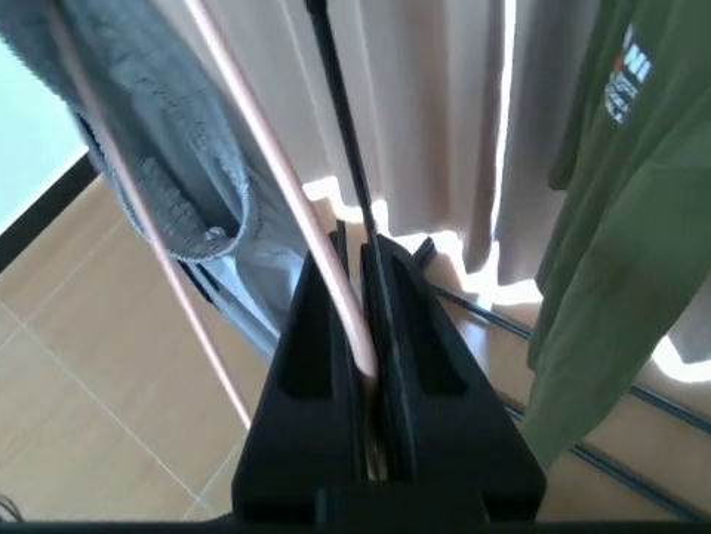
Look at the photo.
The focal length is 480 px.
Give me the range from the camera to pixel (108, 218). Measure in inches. 57.6 in.
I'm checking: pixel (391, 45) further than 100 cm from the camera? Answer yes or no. No.
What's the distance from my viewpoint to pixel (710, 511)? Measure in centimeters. 80.2 cm.
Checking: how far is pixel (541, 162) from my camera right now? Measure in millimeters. 700 mm.
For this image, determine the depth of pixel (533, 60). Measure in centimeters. 56.8 cm.
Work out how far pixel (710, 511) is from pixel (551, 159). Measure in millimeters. 625 mm.
